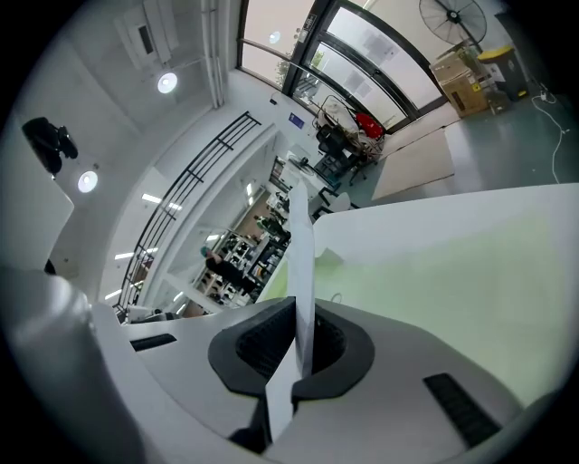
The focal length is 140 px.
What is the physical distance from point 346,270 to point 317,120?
12.152ft

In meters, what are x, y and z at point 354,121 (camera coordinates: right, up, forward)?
(1.173, 2.211, 2.196)

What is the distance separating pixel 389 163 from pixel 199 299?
4.98m

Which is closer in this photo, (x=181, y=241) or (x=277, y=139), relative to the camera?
(x=181, y=241)

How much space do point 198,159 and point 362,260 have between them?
4628mm

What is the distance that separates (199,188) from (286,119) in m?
2.97

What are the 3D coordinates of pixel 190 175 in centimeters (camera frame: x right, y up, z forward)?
(-292.7, 157.6, 311.0)

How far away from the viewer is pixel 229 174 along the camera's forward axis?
3284mm

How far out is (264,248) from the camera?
179.7cm

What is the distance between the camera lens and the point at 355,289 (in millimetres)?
209

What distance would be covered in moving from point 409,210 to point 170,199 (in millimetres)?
4666

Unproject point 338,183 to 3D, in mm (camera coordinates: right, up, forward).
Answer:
(1051, 1183, 3165)

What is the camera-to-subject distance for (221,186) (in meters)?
3.23

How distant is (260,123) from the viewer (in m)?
3.68

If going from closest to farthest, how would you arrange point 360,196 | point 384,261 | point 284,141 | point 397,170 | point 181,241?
point 384,261, point 397,170, point 360,196, point 181,241, point 284,141

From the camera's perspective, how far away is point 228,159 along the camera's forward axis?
319.8 cm

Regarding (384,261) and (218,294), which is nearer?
(384,261)

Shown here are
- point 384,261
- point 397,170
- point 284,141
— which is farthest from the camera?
point 284,141

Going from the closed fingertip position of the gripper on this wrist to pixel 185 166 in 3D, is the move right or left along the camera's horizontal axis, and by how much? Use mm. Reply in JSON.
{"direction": "left", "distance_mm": 3168}

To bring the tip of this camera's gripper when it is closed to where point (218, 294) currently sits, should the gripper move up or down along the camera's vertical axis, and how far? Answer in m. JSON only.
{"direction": "down", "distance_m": 1.714}

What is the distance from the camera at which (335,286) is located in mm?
256

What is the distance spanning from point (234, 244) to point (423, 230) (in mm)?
3832

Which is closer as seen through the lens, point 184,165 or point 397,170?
point 397,170

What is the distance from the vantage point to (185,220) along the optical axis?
9.563 feet

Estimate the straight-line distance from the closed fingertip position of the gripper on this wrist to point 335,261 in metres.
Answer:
0.21

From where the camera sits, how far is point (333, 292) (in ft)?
0.82

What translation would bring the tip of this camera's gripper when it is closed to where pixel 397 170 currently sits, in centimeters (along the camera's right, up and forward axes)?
(135.7, 86.4, 137.9)
